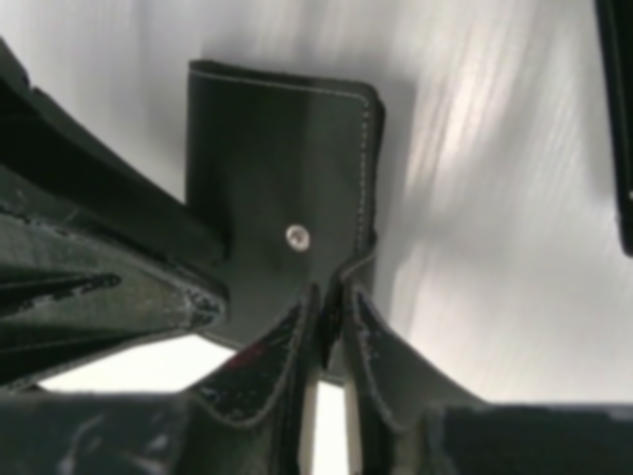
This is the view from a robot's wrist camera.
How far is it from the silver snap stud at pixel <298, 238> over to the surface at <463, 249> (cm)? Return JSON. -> {"result_cm": 5.4}
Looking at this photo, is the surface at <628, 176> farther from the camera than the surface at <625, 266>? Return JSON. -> {"result": false}
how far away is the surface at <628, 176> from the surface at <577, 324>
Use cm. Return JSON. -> {"result_cm": 6.3}
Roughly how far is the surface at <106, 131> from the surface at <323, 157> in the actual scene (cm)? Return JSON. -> {"result_cm": 11.0}
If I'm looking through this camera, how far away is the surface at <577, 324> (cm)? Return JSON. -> {"result_cm": 16.2}
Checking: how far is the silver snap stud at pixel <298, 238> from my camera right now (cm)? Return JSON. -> {"result_cm": 17.6}
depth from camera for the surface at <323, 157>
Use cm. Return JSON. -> {"result_cm": 16.3}
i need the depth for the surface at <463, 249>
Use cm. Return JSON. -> {"result_cm": 17.2}
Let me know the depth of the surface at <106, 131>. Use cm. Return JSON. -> {"result_cm": 22.5}
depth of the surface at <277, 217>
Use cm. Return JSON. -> {"result_cm": 17.9}
